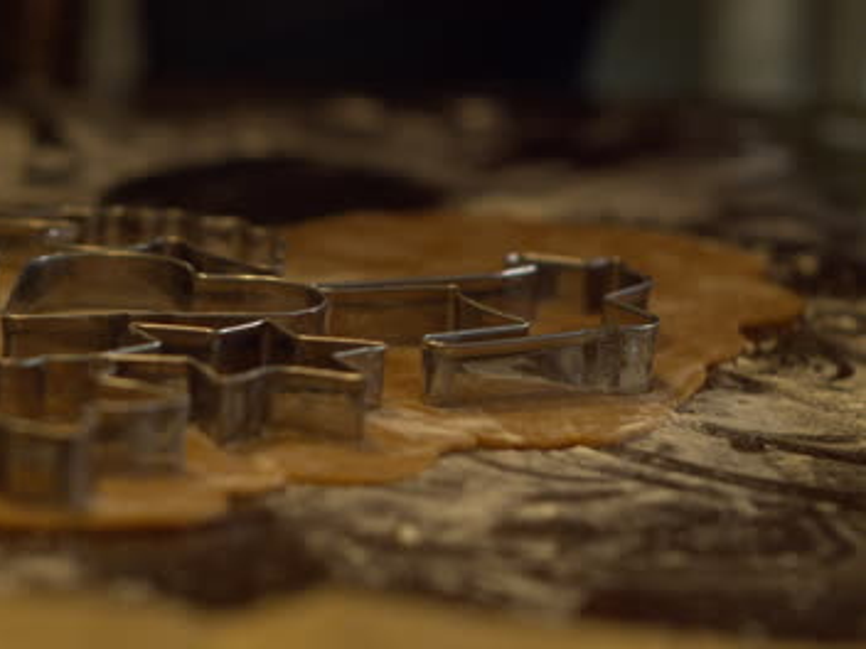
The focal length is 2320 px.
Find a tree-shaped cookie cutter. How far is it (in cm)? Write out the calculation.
Position in the image: (505, 320)
Endpoints: (328, 320), (658, 330)
Apparent size = √((658 - 328)² + (330 - 320)²) = 330 px
Physical size ≈ 7.2 cm
Depth = focal length × physical size / apparent size = 2320 × 7.2 / 330 = 50.6 cm
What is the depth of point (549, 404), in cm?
47.2
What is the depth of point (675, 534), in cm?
41.3
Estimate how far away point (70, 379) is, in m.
0.433
